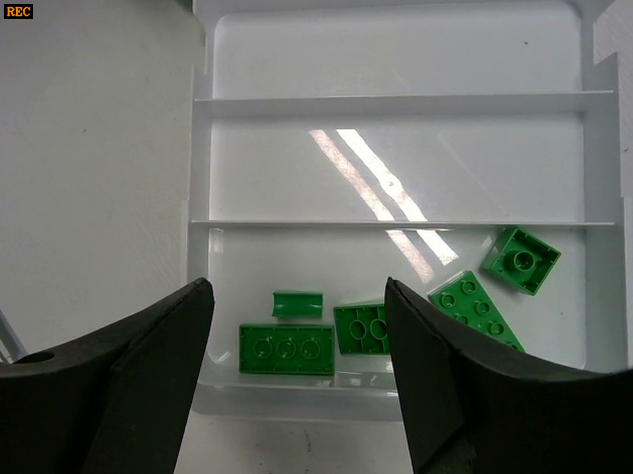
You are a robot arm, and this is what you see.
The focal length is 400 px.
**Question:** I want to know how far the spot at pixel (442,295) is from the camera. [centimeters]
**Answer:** 26

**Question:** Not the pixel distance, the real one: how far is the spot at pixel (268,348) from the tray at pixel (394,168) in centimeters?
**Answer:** 15

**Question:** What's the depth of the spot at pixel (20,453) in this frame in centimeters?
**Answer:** 6

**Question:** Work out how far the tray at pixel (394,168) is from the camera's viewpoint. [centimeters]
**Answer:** 28

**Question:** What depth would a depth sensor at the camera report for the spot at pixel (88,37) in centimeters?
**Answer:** 30

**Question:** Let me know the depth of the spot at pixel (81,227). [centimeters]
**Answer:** 30

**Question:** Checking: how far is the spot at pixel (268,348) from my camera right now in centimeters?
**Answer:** 27

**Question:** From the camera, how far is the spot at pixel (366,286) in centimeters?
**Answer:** 27

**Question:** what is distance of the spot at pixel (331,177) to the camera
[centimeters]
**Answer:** 28

